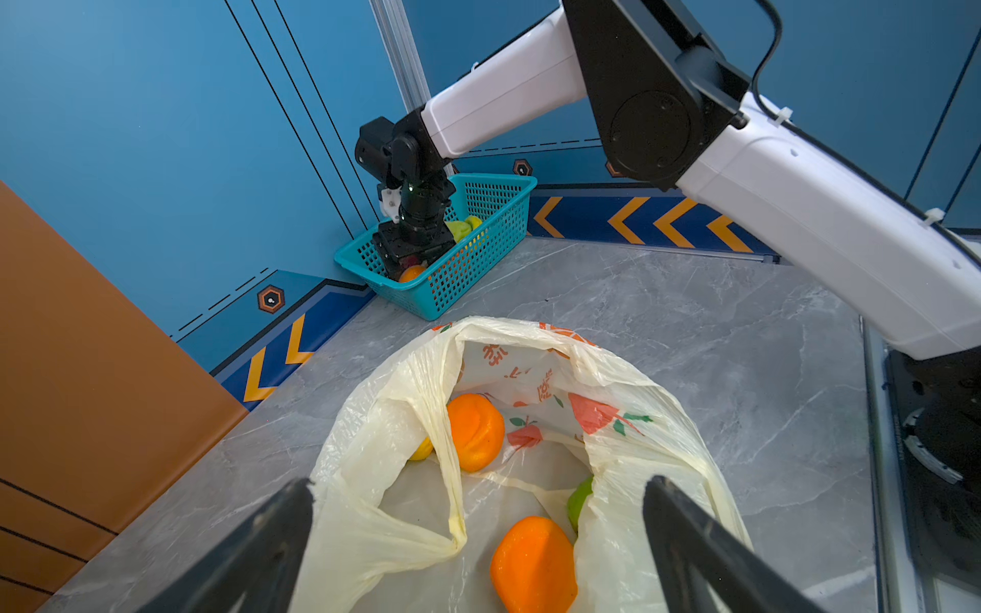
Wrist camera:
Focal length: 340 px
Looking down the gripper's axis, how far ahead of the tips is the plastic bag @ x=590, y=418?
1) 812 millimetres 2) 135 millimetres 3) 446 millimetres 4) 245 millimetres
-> 2
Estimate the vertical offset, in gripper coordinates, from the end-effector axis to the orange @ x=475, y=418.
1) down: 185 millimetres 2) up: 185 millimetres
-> 1
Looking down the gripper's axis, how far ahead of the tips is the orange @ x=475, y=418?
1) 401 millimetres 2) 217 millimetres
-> 2
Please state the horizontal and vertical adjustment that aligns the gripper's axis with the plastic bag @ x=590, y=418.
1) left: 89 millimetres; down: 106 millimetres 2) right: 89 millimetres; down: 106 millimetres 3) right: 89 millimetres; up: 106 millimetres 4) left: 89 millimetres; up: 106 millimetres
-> 2
